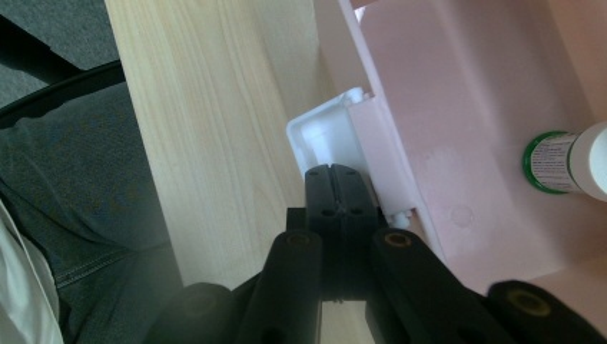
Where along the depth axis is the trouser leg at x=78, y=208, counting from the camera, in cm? 30.5 cm.
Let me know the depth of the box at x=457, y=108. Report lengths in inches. 7.9 in.
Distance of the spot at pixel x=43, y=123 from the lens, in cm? 31.2 cm.
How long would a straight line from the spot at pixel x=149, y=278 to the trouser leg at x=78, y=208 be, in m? 0.100 m.
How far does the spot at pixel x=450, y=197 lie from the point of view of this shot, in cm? 20.0 cm.
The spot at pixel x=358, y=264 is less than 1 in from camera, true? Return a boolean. False
